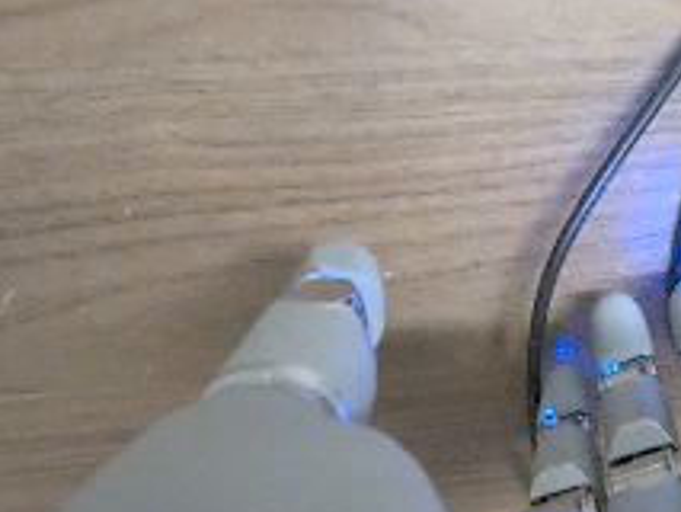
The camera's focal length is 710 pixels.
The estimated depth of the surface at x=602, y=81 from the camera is 0.182 metres.
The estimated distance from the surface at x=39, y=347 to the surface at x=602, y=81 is 0.167 metres.
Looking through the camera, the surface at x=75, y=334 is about 0.213 metres away.
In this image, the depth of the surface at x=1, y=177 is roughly 0.202 metres.
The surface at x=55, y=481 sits 0.228 metres from the camera.
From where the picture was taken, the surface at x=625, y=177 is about 0.188 metres away.
